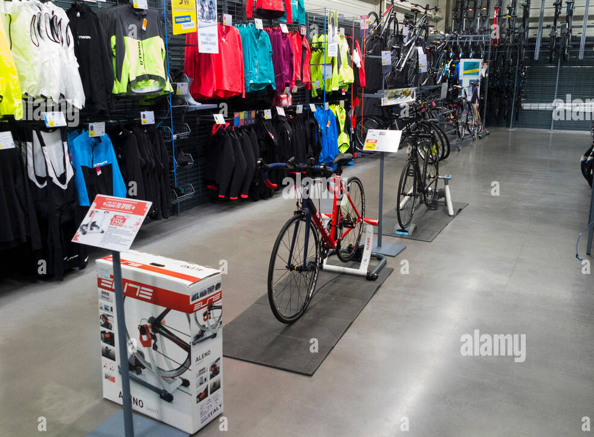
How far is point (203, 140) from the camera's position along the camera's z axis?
629 cm

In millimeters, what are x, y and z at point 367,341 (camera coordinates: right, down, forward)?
(446, 781, 3210)

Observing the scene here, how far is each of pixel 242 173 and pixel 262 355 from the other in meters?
3.46

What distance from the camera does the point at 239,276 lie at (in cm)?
424

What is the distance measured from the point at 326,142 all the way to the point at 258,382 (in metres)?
5.63

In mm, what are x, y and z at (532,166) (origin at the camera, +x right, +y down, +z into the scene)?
(4180, -916, 8855)

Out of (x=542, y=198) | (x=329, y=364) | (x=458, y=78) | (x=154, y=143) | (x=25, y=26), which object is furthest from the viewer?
(x=458, y=78)

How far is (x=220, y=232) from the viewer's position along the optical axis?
5399 millimetres

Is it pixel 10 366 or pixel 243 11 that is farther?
pixel 243 11

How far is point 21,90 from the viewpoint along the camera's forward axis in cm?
380

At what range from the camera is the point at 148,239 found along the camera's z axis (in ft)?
16.8

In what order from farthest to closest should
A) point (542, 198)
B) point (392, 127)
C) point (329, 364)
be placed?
point (392, 127) > point (542, 198) > point (329, 364)

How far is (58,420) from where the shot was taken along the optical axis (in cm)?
250

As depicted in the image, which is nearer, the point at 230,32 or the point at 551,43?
the point at 230,32

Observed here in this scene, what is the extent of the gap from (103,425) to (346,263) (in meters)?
2.54

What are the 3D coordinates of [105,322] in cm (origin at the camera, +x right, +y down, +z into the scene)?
(-92, 50, 248)

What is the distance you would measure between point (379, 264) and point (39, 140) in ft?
9.39

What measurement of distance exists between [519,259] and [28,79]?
14.1ft

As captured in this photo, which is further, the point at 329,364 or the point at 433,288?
the point at 433,288

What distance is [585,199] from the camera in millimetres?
6602

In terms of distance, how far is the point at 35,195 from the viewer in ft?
13.0

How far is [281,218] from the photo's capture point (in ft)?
19.3

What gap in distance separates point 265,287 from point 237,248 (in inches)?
37.7
